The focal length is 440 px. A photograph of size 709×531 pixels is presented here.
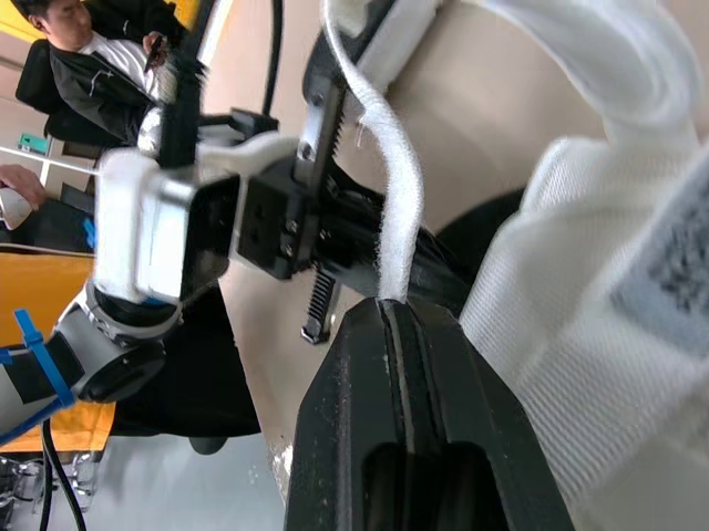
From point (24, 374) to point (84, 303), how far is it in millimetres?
56

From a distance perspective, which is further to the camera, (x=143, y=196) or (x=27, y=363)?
(x=27, y=363)

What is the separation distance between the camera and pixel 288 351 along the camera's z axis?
0.289 metres

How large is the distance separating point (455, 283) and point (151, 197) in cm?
10.0

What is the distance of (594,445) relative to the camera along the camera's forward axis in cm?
8.2

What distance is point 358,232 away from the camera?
0.173m

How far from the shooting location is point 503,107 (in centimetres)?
19.5

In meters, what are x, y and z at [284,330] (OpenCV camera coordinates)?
(-0.049, 0.043, 0.297)

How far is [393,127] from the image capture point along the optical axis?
0.395 feet

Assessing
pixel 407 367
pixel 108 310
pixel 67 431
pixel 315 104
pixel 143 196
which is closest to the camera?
pixel 407 367

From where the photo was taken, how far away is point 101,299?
11.02 inches

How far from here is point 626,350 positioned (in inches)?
3.26

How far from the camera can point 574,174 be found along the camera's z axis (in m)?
0.122

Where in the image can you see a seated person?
[78, 43]

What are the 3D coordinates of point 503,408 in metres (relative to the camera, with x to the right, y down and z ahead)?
(0.021, 0.020, 0.062)

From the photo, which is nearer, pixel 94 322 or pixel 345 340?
pixel 345 340

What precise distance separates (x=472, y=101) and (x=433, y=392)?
0.184 meters
